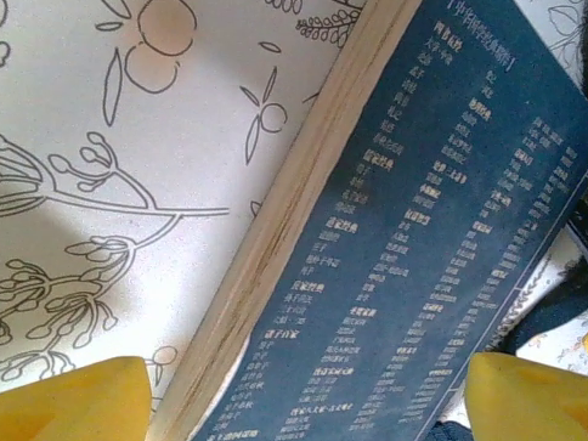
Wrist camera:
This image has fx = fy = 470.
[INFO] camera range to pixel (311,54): 9.9 cm
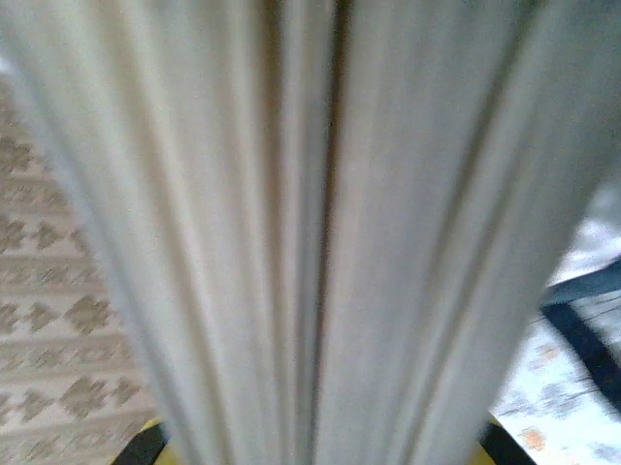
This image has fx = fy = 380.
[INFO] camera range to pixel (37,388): 62.0 cm
